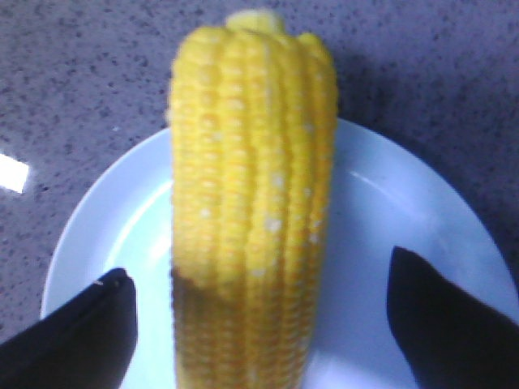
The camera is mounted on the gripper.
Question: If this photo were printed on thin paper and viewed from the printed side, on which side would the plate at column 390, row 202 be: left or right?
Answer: right

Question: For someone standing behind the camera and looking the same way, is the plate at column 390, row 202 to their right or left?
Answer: right

